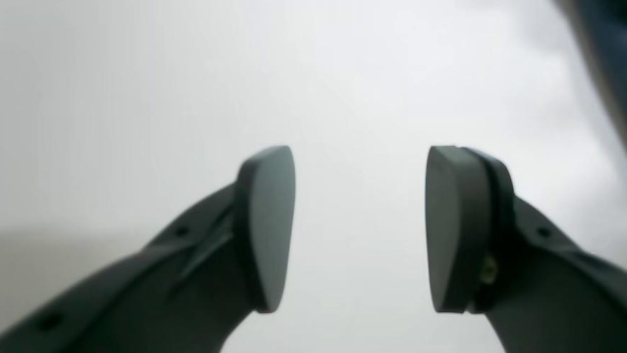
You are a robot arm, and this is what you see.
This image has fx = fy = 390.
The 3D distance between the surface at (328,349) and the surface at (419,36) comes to 17.2 cm.
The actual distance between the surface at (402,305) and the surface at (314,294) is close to 4.7 cm.
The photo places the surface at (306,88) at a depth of 20.4 cm.
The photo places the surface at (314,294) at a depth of 19.7 cm.
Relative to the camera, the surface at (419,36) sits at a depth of 20.7 cm.
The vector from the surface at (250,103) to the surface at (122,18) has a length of 7.1 cm.
